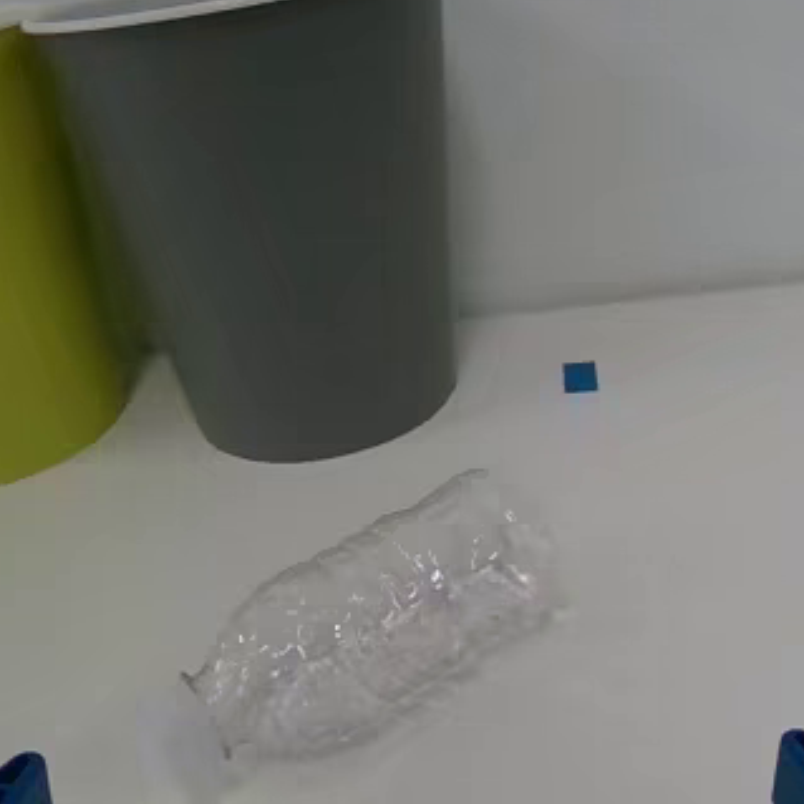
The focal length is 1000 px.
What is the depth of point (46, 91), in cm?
50.7
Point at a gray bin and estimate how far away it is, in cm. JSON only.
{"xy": [293, 233], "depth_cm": 46.0}
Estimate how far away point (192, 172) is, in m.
0.441
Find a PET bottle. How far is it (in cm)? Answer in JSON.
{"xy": [381, 623], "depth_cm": 36.9}
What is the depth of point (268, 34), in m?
0.404
